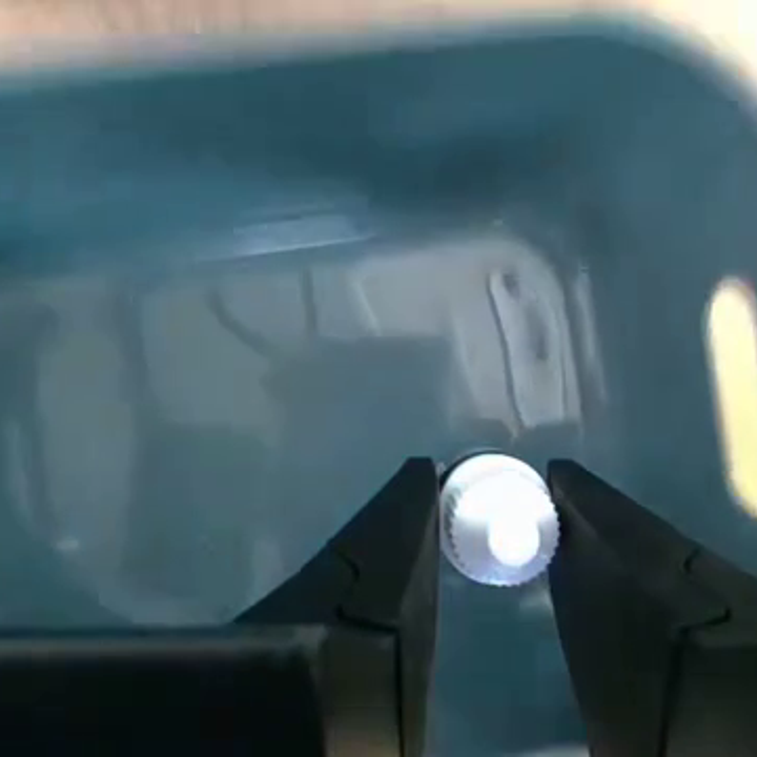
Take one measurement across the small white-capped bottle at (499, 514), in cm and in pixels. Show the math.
True size ≈ 1.8 cm
Edges: (499, 455), (499, 585)
Apparent size = 585 - 455 = 130 px
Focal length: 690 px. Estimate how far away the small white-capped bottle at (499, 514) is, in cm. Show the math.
Distance = focal length × true size / apparent size = 690 × 1.8 / 130 = 9.6 cm
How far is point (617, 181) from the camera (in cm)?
11.3
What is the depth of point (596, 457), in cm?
13.6
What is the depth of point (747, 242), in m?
0.094
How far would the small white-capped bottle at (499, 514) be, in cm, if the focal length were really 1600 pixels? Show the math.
Distance = focal length × true size / apparent size = 1600 × 1.8 / 130 = 22.2 cm
